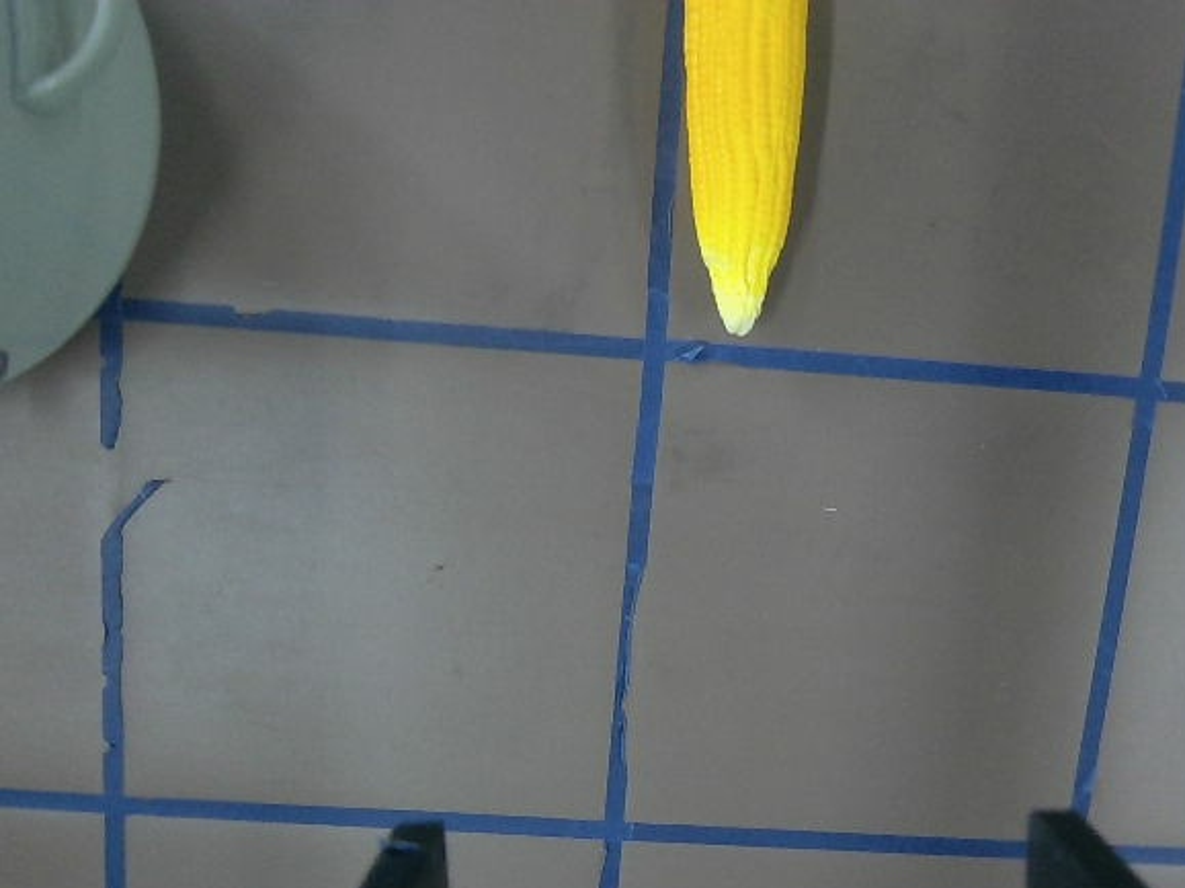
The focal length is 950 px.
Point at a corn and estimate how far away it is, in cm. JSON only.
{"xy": [743, 144], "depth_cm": 38.4}
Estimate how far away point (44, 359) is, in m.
0.424
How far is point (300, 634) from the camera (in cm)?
45.1
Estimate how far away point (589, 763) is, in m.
0.469
